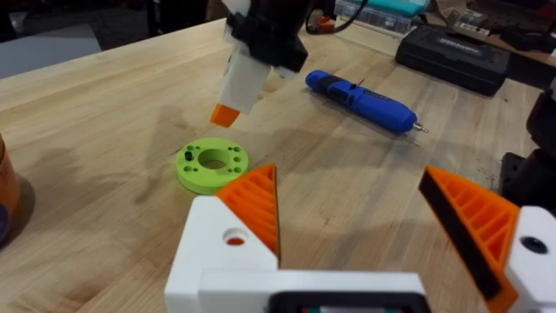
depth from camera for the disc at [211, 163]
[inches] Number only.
15.6
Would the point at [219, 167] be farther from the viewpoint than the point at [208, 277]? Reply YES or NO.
YES
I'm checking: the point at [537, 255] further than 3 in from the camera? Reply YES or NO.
YES
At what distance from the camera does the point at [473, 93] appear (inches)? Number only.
27.0
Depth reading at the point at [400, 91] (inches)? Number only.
25.2
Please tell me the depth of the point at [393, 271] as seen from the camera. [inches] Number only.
12.5
